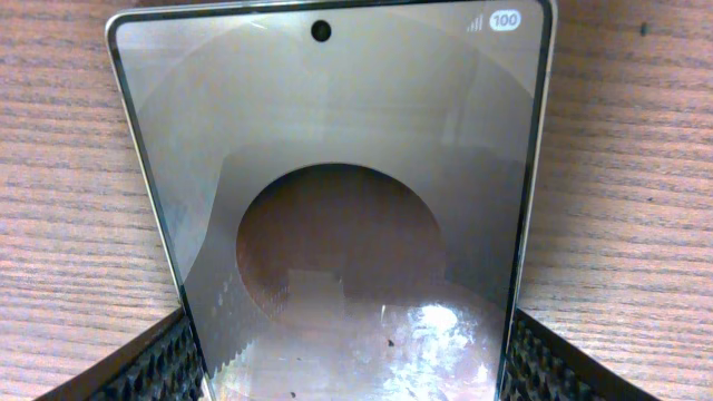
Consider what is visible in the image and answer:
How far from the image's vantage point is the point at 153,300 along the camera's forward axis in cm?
9.6

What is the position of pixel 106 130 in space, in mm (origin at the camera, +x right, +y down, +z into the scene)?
(-56, -15, 79)

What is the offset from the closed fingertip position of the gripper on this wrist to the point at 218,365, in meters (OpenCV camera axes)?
(-0.037, 0.010, 0.001)

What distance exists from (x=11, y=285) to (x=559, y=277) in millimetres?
143

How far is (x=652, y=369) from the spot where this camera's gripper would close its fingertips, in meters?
0.085

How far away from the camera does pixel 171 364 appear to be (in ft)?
0.275

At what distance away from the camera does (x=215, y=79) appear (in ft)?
0.226

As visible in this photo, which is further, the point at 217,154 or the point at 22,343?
the point at 22,343

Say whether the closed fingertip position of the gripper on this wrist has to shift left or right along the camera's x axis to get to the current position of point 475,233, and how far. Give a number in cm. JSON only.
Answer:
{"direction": "right", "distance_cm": 2.6}

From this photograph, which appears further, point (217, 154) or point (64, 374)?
point (64, 374)

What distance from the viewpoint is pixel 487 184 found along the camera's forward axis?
76mm

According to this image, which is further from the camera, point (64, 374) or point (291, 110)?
point (64, 374)

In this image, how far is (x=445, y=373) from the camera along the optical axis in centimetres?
9.4

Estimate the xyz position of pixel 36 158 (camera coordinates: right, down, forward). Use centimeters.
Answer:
(-7.4, -1.0, 8.2)

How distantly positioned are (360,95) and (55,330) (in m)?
0.108

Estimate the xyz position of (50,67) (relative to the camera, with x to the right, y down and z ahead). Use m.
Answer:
(-0.064, -0.028, 0.074)

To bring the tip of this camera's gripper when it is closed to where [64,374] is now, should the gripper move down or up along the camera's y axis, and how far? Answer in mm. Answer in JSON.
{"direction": "down", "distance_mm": 18}

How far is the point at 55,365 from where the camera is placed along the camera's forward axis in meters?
0.106

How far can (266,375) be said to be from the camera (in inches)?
3.79

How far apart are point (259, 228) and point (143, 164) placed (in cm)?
2.8

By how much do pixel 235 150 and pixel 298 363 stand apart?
57mm

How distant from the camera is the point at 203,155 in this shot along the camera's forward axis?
0.245ft

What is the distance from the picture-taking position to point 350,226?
80mm

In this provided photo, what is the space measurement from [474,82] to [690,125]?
1.93 inches
